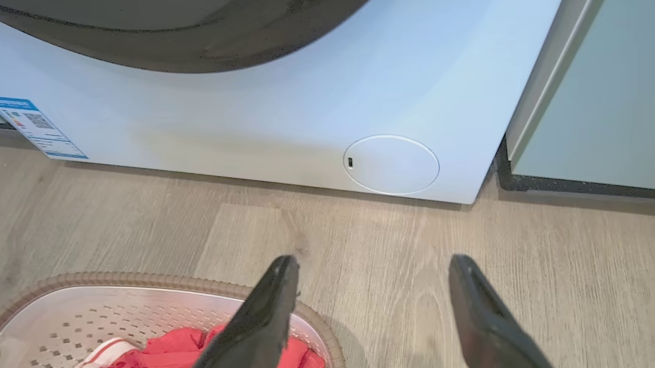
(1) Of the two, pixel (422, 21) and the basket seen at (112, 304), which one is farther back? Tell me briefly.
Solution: That would be the basket seen at (112, 304).
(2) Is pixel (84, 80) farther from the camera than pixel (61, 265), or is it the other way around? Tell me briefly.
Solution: pixel (61, 265)
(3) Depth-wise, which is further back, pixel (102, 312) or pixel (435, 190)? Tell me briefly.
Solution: The farther one is pixel (435, 190).
